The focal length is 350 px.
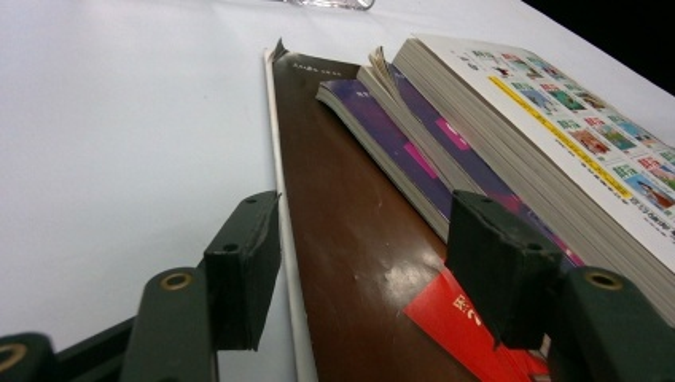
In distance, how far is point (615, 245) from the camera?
140mm

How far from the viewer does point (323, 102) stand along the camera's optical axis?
20.3 centimetres

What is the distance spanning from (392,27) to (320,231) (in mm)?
268

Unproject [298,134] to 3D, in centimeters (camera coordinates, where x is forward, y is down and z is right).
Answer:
(17.7, -2.9, -2.0)

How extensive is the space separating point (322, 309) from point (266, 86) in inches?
5.55

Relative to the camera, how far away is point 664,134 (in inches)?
13.53

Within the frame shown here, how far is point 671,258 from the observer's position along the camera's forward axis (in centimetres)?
13.4

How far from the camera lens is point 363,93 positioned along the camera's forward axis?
205 mm

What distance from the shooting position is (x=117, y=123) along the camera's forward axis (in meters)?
0.15

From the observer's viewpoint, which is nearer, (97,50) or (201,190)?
(201,190)

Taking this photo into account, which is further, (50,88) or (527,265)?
(50,88)

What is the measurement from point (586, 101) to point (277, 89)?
0.21m

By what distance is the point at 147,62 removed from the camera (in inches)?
7.51

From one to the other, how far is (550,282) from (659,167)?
0.620ft

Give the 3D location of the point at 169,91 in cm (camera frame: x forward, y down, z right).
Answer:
(17.9, -5.2, -8.8)

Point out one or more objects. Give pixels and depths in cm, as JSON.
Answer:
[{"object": "brown book", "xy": [351, 239], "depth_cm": 14.2}]

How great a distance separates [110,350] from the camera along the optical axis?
6.1 cm

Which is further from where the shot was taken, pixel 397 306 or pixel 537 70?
pixel 537 70
